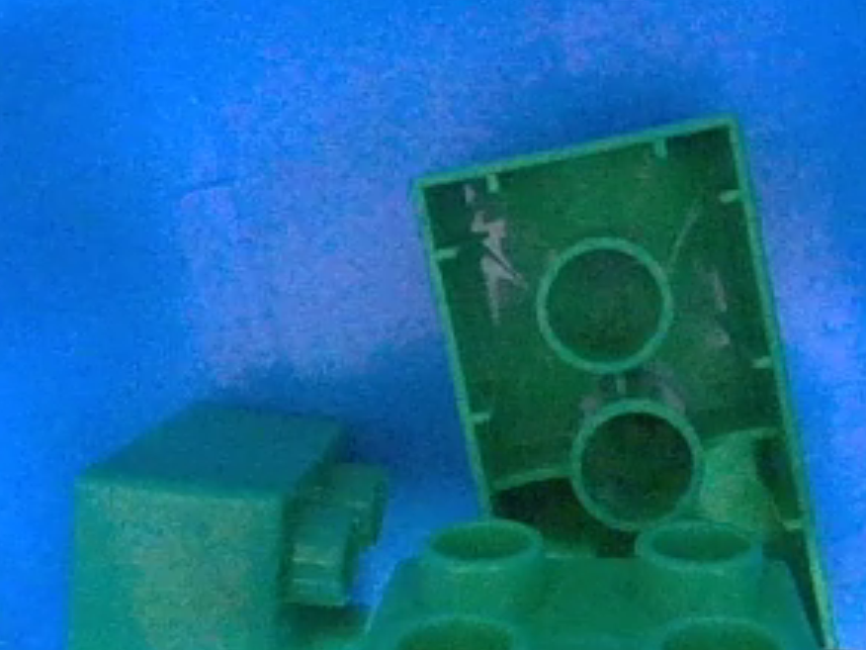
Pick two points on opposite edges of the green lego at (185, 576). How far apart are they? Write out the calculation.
Real size ≈ 2.6 cm
Endpoints: (71, 570), (349, 585)
Apparent size = √((349 - 71)² + (585 - 570)²) = 278 px
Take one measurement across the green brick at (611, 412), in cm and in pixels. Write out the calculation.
Real size ≈ 3.1 cm
Endpoints: (468, 441), (785, 377)
Apparent size = √((785 - 468)² + (441 - 377)²) = 323 px
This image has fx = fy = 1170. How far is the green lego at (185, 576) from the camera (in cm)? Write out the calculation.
Distance = focal length · real size / apparent size = 1170 · 2.6 / 278 = 10.9 cm
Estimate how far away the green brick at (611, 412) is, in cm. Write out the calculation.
Distance = focal length · real size / apparent size = 1170 · 3.1 / 323 = 11.2 cm
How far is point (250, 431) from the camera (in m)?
0.128
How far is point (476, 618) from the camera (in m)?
0.077
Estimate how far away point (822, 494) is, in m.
0.135
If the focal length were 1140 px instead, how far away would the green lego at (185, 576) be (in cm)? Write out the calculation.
Distance = focal length · real size / apparent size = 1140 · 2.6 / 278 = 10.7 cm
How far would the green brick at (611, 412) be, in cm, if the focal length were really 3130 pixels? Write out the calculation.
Distance = focal length · real size / apparent size = 3130 · 3.1 / 323 = 30.0 cm
